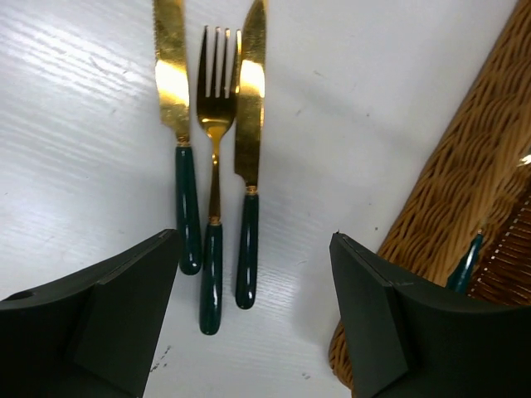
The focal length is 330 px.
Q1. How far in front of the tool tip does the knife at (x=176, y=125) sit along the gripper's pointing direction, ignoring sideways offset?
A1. 0.069 metres more.

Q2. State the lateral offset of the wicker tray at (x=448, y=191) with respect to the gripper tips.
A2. It comes to 0.129 metres to the right.

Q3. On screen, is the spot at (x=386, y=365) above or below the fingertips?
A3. The spot at (x=386, y=365) appears below the fingertips in the image.

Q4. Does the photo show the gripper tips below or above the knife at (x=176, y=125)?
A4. The gripper tips appear below the knife at (x=176, y=125) in the photo.

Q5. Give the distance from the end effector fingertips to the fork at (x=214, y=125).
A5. 0.079 metres.

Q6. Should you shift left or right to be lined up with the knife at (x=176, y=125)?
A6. Left, that's it.

